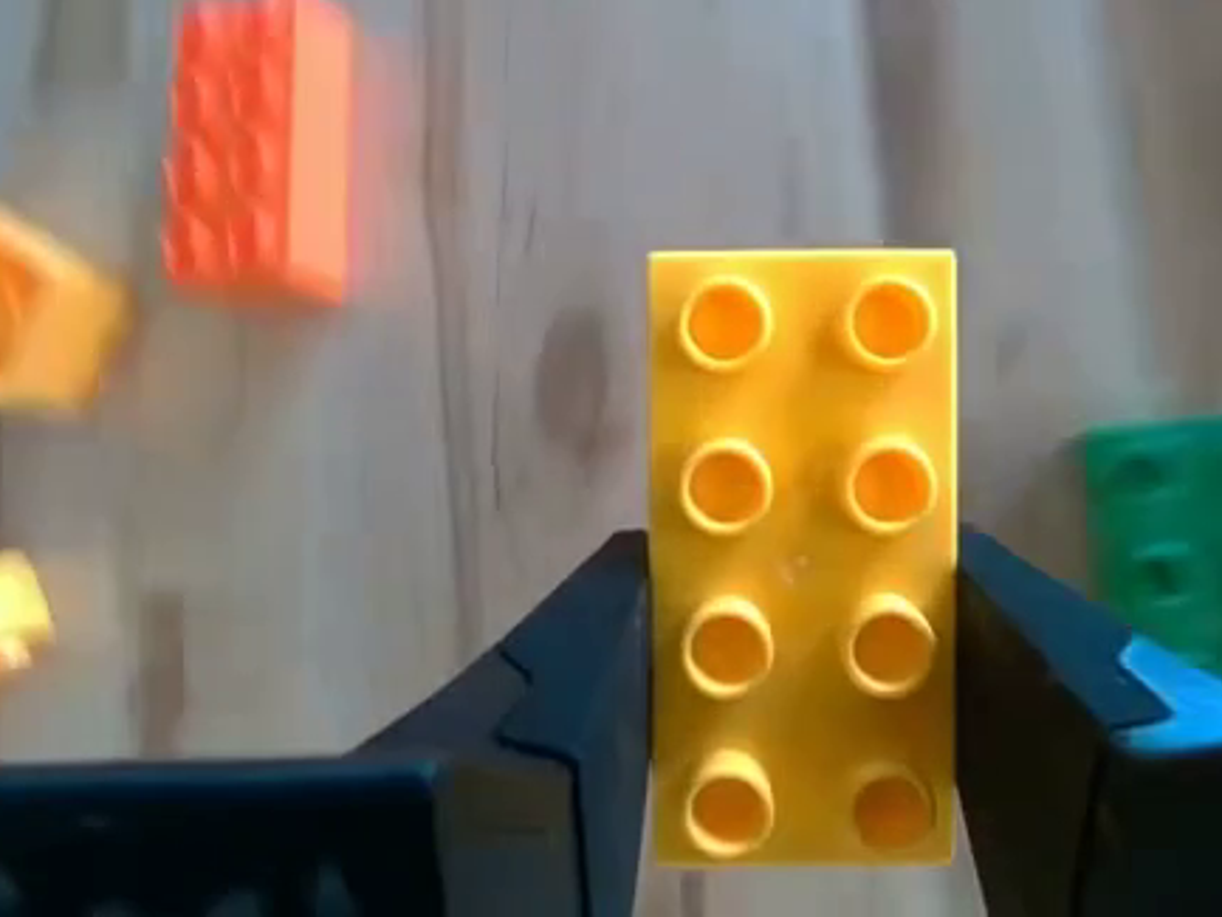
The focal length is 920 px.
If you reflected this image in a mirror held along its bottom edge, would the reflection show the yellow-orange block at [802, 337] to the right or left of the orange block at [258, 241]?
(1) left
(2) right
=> 2
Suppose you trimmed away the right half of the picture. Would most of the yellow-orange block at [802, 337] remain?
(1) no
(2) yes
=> 1
